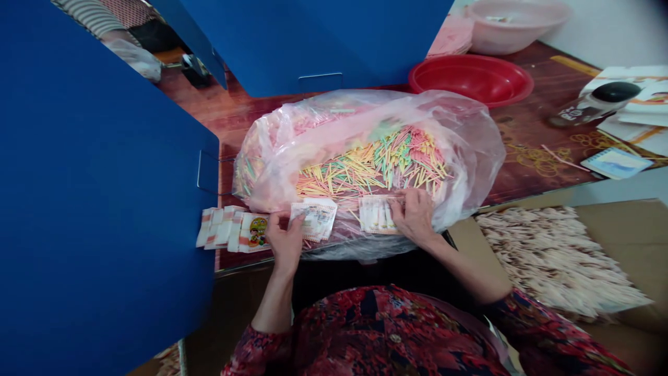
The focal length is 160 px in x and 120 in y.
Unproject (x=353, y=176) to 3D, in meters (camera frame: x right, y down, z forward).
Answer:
(0.064, -0.038, 0.428)

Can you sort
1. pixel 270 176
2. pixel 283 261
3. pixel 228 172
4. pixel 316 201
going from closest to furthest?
pixel 283 261 < pixel 270 176 < pixel 316 201 < pixel 228 172

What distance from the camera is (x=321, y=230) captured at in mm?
363

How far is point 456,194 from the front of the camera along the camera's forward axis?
1.264ft

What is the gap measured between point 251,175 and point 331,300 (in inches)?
14.81

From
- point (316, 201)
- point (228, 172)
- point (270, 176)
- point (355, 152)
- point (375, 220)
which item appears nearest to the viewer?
point (270, 176)

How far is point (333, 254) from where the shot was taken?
1.163 feet

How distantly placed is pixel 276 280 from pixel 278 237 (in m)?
0.087

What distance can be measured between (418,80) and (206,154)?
29.15 inches

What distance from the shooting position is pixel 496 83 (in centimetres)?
48.1

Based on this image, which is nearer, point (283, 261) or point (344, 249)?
point (283, 261)

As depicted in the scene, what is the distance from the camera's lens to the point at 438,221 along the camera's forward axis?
1.192 ft

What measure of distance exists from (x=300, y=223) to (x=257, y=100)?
645mm

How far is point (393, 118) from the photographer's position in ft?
1.327

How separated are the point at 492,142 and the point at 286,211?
47.0 centimetres

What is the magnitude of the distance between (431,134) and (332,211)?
14.36 inches

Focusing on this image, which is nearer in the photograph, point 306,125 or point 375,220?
point 375,220

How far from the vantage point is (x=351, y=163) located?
1.442 ft

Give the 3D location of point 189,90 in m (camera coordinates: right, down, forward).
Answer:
(-0.578, -0.532, 0.671)

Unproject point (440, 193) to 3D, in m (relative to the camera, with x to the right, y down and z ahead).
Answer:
(0.272, 0.018, 0.397)

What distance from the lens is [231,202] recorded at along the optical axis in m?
0.431

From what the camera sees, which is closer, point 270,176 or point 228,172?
point 270,176

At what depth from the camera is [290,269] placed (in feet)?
0.896
